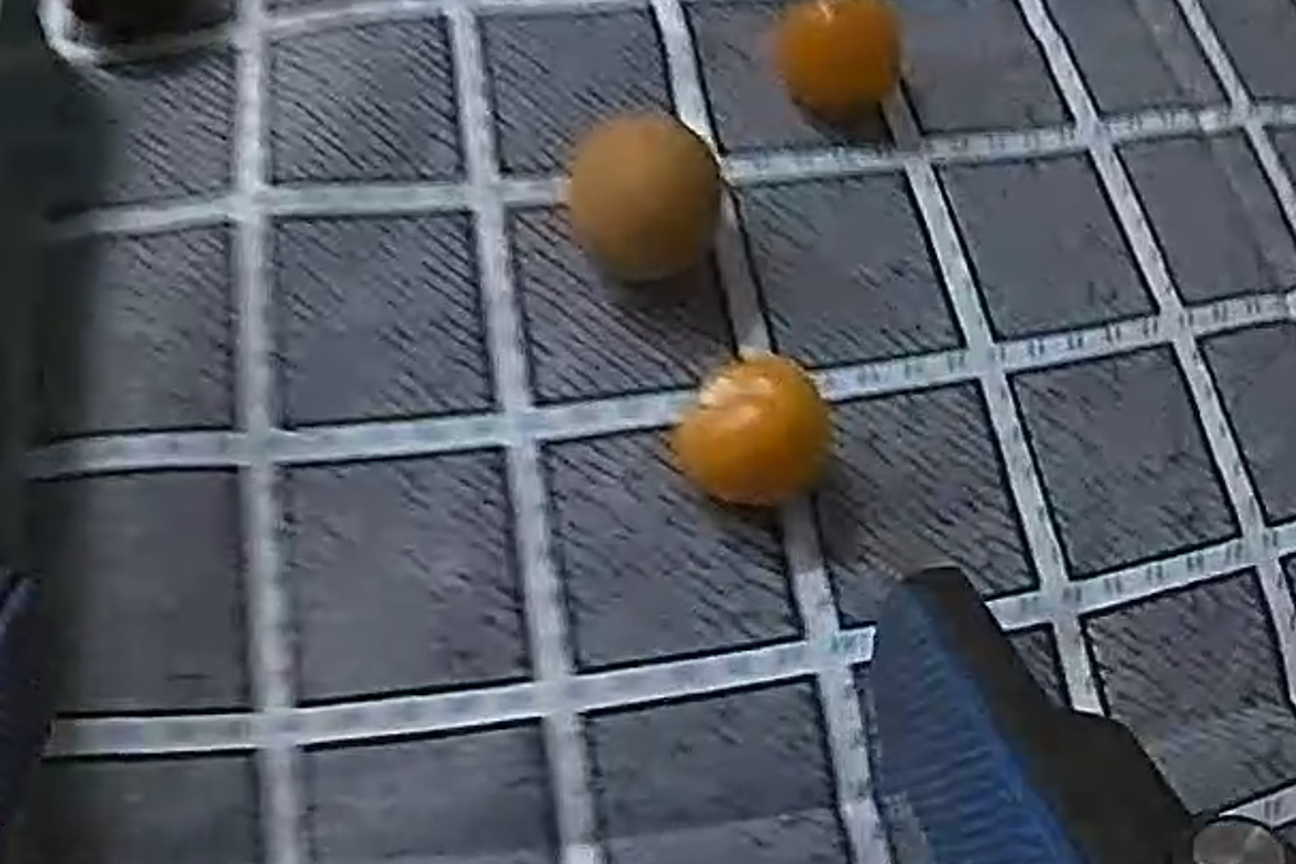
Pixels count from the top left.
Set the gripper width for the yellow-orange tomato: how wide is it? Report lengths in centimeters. 2.3 centimeters
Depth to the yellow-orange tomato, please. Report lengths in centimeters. 17.9 centimeters
